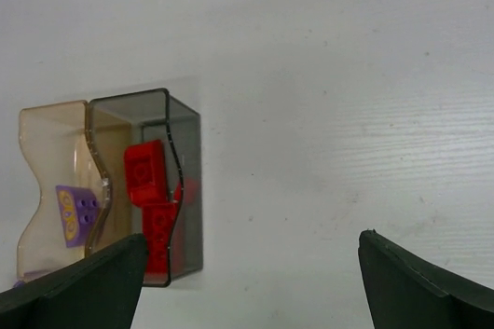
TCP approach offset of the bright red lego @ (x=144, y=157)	17 centimeters
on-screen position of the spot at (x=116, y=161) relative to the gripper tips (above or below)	above
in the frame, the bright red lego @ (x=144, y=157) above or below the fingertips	above
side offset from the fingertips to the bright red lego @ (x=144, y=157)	left 11 centimeters
